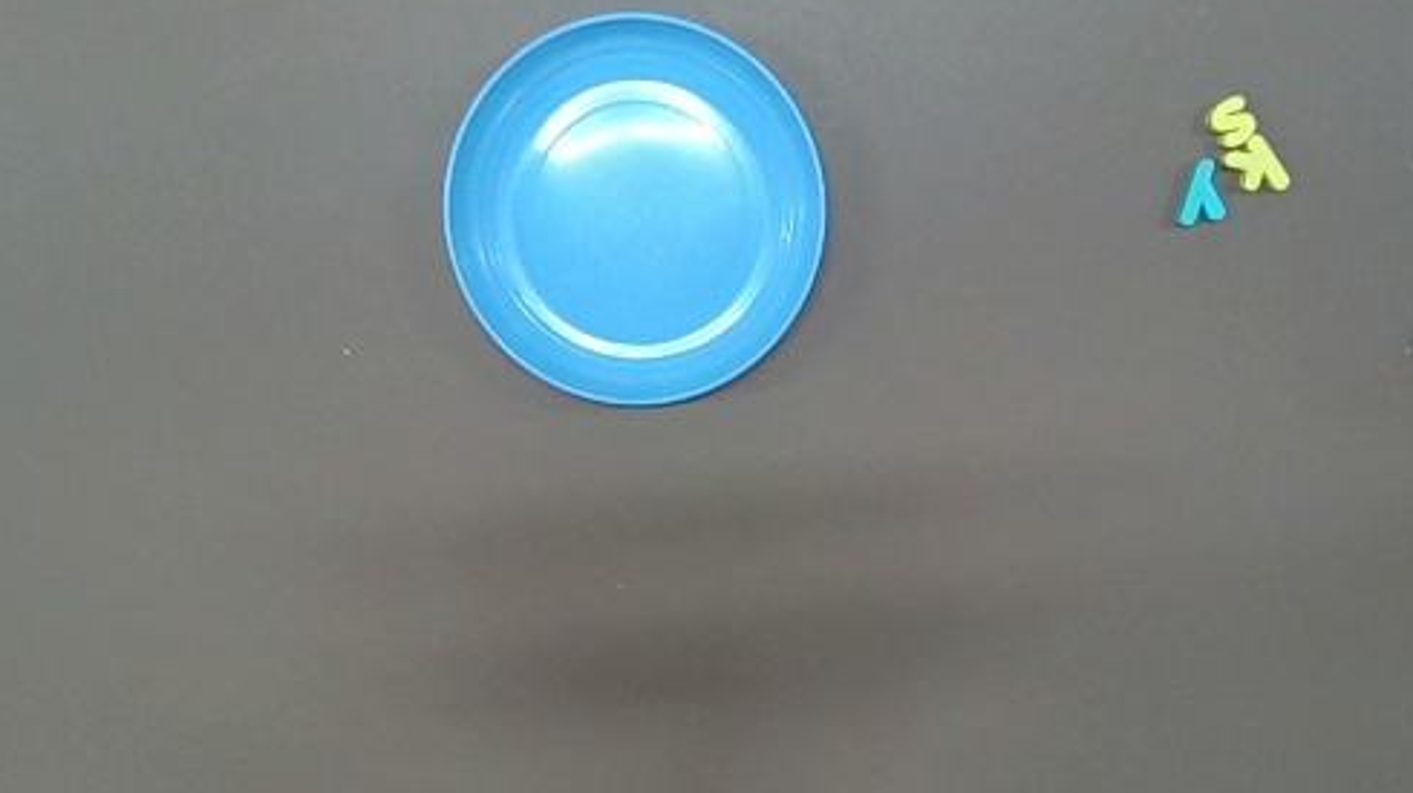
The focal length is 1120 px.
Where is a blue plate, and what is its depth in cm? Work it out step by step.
Position in the image: (632, 191)
Opposite edges: (634, 15), (634, 402)
Size in pixels = 402 - 15 = 387 px
Physical size ≈ 19.7 cm
Depth = focal length * physical size / size in pixels = 1120 * 19.7 / 387 = 57.0 cm
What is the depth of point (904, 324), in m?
0.609
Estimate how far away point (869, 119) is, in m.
0.585
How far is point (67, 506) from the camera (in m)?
0.644
